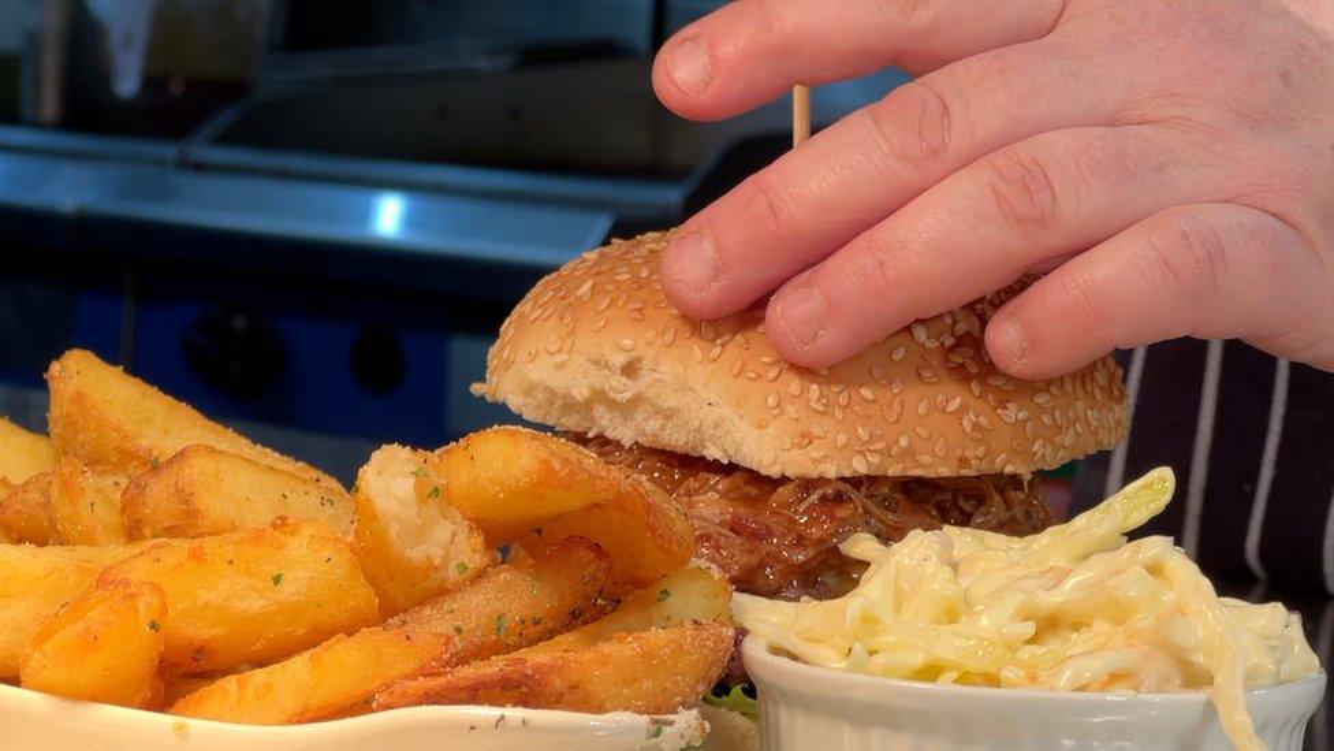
If you measured from the camera, would the sesame seed bun or the potato wedge near (416, 643) be closer?
The potato wedge.

Depth reading at the pulled pork filling (metres)?
0.456 metres.

Give me the range from the camera to the surface at (580, 472). (in metres)
0.351 metres.

I'm wondering how far the sesame seed bun near (781, 404) is from the pulled pork filling near (818, 513). (in metres)
0.024 metres.

